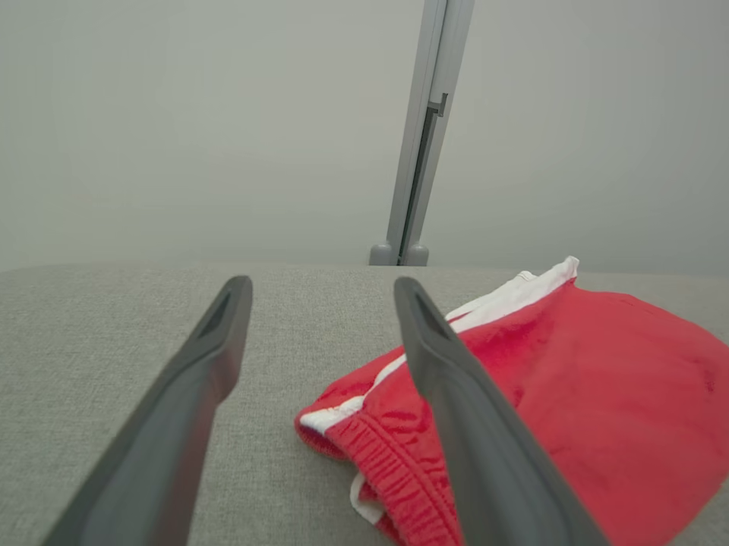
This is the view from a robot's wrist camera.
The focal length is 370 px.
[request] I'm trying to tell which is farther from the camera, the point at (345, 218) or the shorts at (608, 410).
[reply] point at (345, 218)
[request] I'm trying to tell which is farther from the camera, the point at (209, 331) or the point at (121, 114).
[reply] point at (121, 114)
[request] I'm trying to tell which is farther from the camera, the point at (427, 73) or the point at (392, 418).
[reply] point at (427, 73)
